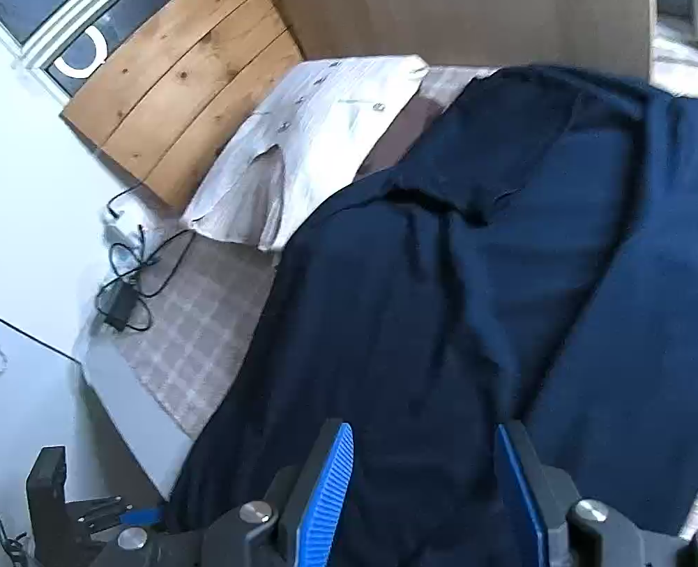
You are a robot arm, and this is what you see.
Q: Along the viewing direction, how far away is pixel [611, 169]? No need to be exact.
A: 31 centimeters
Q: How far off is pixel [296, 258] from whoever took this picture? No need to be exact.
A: 38 centimeters
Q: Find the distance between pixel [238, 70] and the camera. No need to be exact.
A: 63 centimeters
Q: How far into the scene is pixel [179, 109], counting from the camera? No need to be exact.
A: 60 centimeters
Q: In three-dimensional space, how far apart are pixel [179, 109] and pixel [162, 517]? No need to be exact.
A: 56 centimeters
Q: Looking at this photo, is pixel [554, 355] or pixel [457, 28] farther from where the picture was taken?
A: pixel [457, 28]
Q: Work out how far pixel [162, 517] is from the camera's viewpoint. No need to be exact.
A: 37 centimeters
